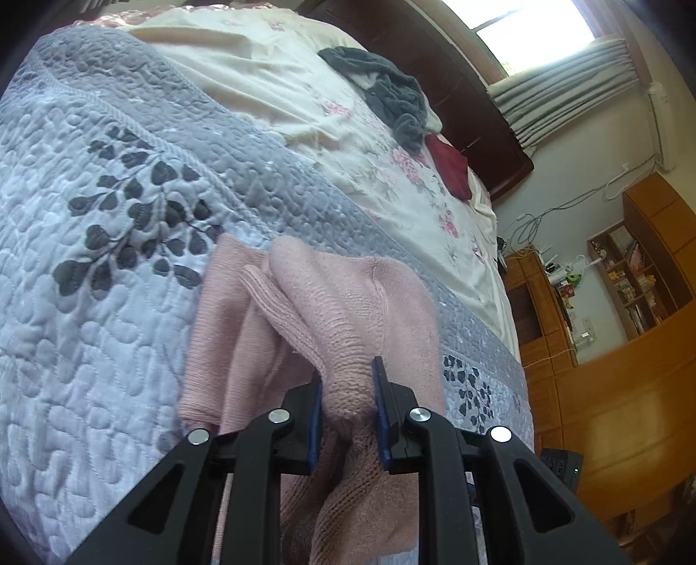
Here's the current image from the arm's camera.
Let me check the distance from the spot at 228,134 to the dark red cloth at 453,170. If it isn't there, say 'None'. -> 111 centimetres
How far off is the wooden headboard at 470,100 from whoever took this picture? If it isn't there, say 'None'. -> 116 centimetres
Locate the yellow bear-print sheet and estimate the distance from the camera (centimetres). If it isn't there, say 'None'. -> None
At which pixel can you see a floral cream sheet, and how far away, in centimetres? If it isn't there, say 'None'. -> 305,109, 45 centimetres
